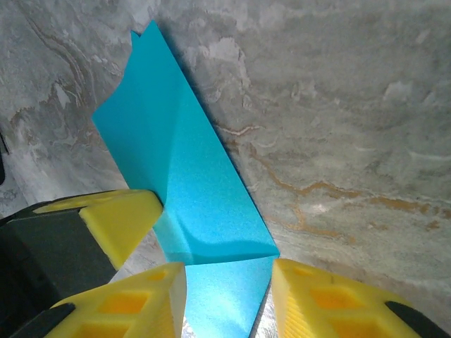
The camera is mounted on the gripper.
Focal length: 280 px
Question: What left/right and up/down correction puts the blue paper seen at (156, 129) dead ahead of the jaws? (Unit: centimeters) Leave out the unit. Count right and up as positive.
Answer: -3.3, 3.4

Question: How far past the fingertips, in the pointing direction, is the blue paper? (Unit: centimeters) Leave out the unit.
Answer: 5.4

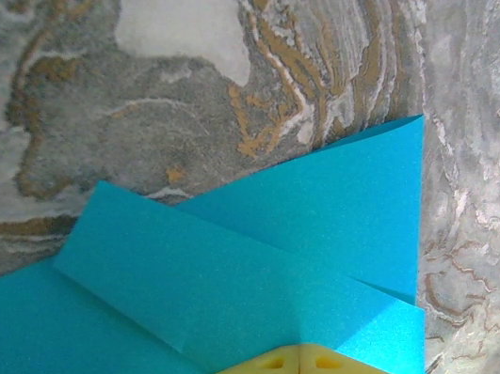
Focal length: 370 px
Question: What left/right and up/down correction puts the blue paper seen at (224, 296) dead ahead of the jaws? (Unit: centimeters) Leave out the unit. Positive means right and up.
Answer: -1.4, 2.8

